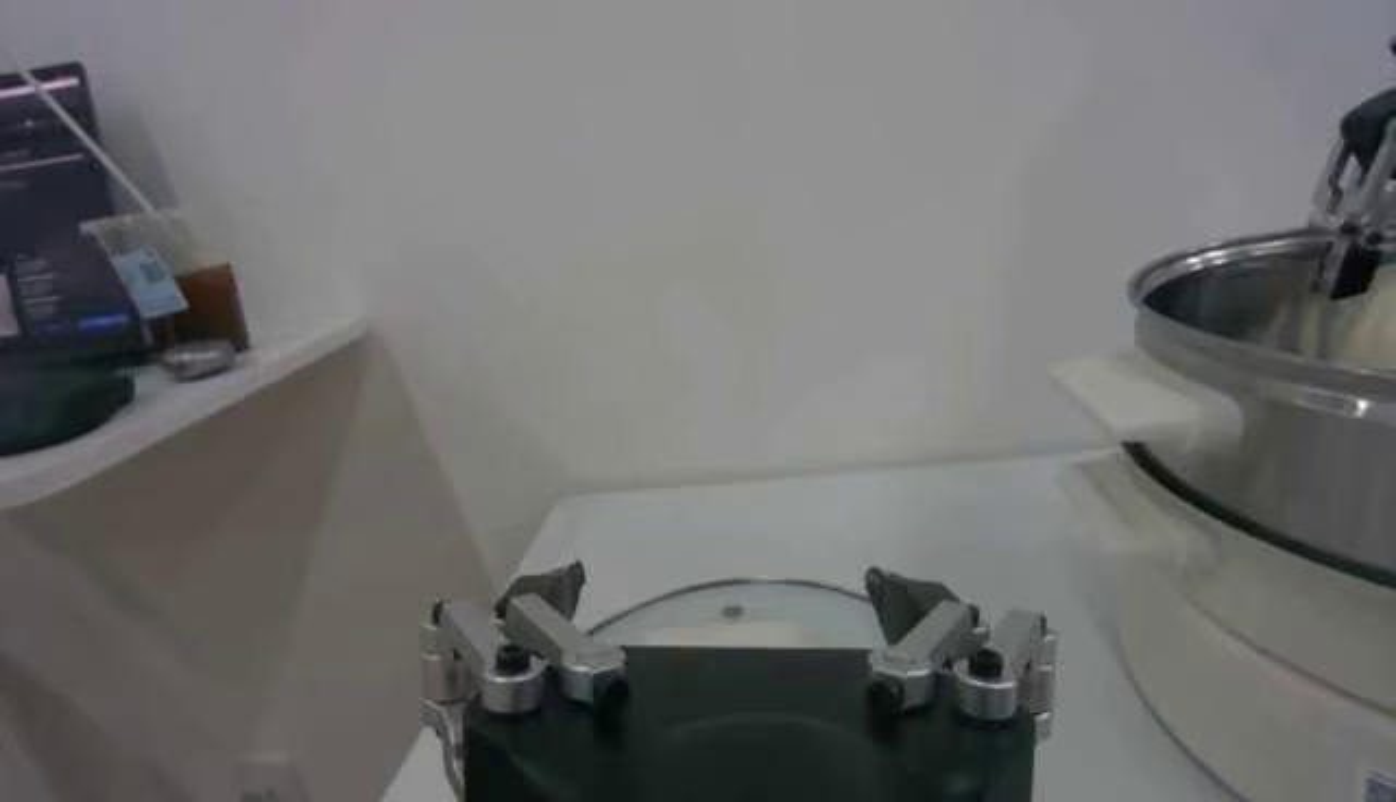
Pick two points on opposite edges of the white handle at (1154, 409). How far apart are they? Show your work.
Actual size ≈ 8.2 cm
Edge pixels: (1063, 362), (1226, 446)
Apparent size = √((1226 - 1063)² + (446 - 362)²) = 183 px
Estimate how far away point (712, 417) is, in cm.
68.6
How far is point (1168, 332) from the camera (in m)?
0.296
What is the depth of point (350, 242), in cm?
67.8
